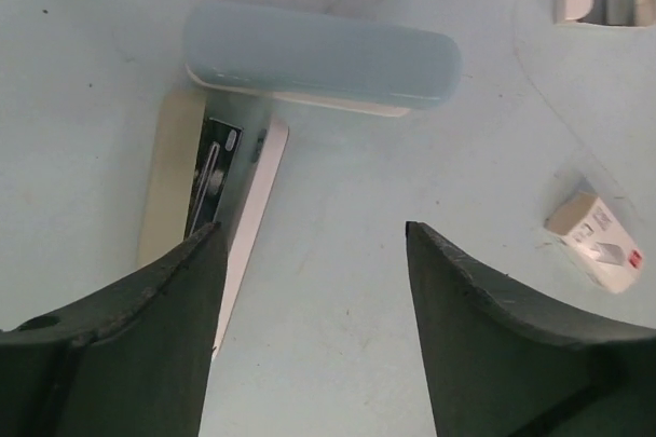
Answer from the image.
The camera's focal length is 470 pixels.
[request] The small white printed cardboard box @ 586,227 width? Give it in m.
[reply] 0.032 meters
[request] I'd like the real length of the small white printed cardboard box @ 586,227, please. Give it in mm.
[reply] 58 millimeters
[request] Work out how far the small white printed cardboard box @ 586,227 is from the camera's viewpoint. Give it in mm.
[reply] 244 millimeters
